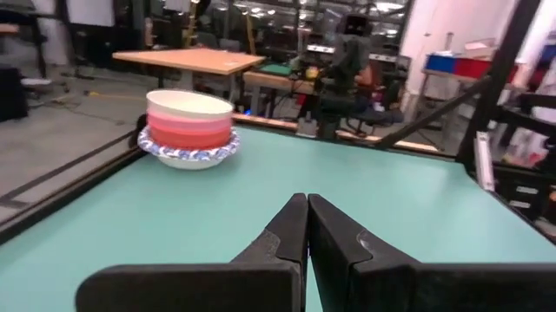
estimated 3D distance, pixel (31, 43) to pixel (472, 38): 6.23 m
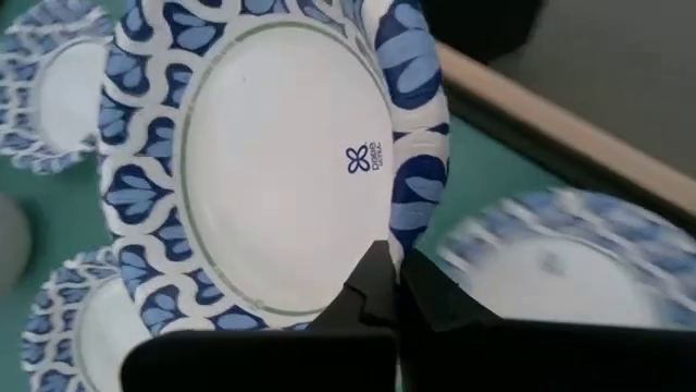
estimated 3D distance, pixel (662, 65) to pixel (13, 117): 0.64 m
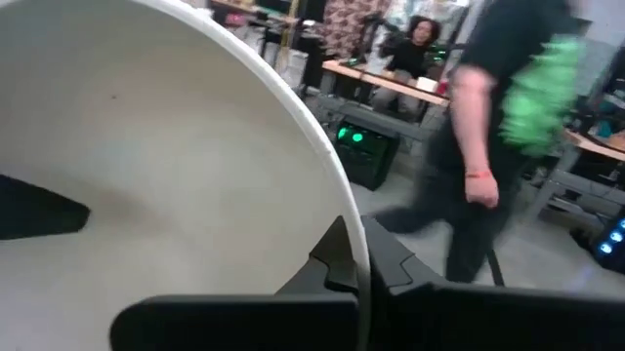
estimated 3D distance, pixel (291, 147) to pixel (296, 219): 0.03 m
